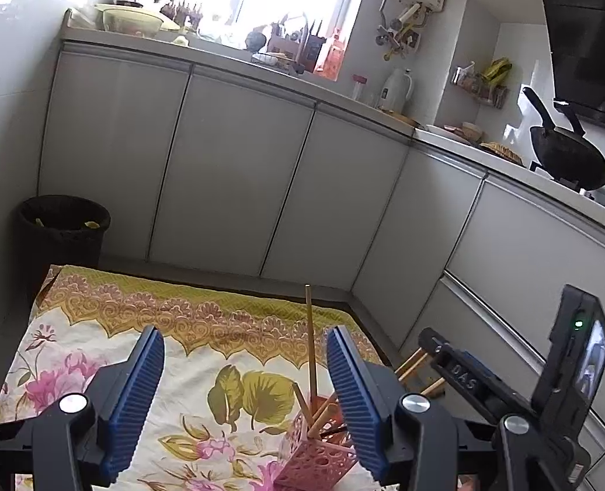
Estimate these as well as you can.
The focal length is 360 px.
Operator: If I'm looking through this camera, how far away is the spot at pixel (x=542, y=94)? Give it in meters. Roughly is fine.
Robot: Somewhere near 1.24 meters.
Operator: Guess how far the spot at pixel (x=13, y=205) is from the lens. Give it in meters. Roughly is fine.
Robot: The depth is 0.69 meters.
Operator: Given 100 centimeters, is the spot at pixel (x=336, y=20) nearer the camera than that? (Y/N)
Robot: N
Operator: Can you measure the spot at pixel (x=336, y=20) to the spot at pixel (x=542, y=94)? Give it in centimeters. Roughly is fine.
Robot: Straight line: 106 centimeters.
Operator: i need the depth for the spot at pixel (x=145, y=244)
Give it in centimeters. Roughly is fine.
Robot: Roughly 108 centimeters from the viewpoint.
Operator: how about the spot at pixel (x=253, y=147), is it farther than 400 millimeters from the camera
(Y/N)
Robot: Y
